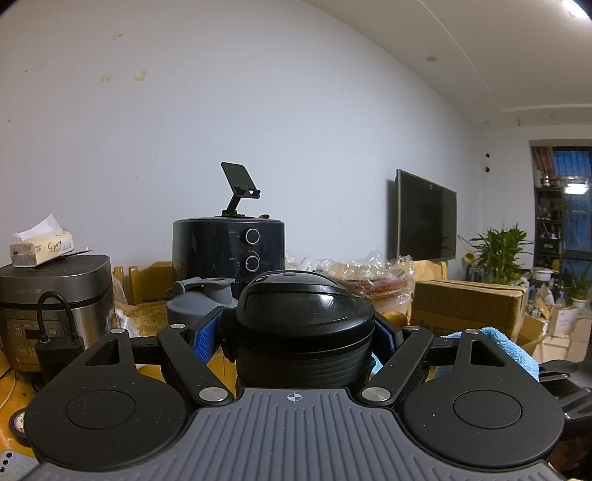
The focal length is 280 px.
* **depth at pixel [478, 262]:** 216.4 centimetres
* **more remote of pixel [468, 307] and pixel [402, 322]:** Pixel [402, 322]
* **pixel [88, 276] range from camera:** 34.6 centimetres
